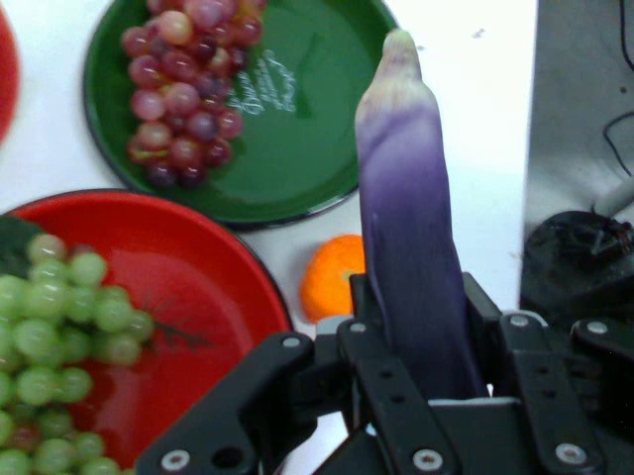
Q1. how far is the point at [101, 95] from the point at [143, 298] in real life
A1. 14.6 cm

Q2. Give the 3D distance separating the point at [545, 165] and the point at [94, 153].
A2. 81.8 cm

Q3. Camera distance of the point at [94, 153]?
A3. 42.6 cm

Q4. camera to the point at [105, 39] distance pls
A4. 42.6 cm

